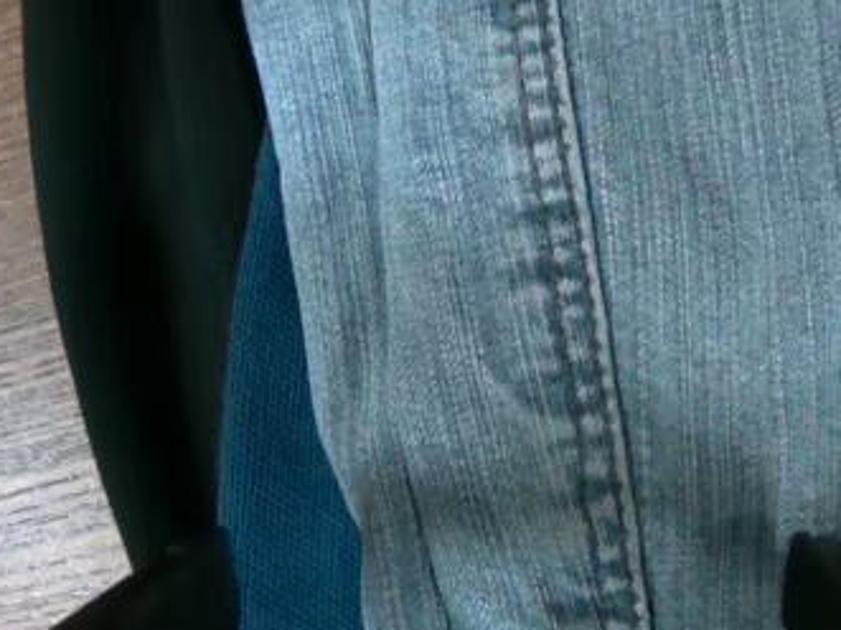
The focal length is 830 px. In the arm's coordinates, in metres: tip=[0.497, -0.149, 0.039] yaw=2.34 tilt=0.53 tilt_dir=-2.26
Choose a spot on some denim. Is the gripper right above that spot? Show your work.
Denim: at (809, 120)
Going straight down, the gripper lands at: (532, 549)
Gap right in the picture: about 0.034 m
Gap up in the picture: about 0.054 m
Picture right, in the arm's axes = (cos(yaw), sin(yaw)) = (cos(2.34), sin(2.34)) = (-0.696, 0.718)
Picture up, in the arm's axes = (-sin(yaw), cos(yaw)) = (-0.718, -0.696)
Move = gap right * picture right + gap up * picture up = 0.034 * (-0.696, 0.718) + 0.054 * (-0.718, -0.696) = (-0.062, -0.013) m
Goal = tip + move = (0.497, -0.149) + (-0.062, -0.013) = (0.435, -0.162) m
Length of the move = sqrt((-0.062)^2 + (-0.013)^2) = 0.063 m
Lined up (within 0.02 m)? 0.063 >= 0.02, so no
